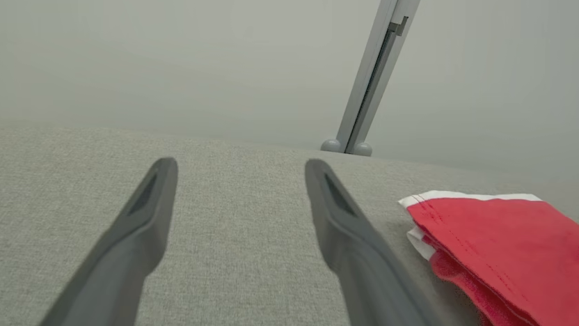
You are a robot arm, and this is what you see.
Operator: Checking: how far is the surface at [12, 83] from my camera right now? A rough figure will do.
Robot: I'd say 0.59 m.
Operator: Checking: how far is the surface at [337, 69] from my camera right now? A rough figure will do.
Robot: I'd say 0.65 m.
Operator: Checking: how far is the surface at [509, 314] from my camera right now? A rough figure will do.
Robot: I'd say 0.22 m.
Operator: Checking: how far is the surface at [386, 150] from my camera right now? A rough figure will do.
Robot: I'd say 0.77 m.
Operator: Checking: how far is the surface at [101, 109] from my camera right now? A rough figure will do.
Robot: I'd say 0.64 m.
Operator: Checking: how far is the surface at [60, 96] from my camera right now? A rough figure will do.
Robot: I'd say 0.62 m.
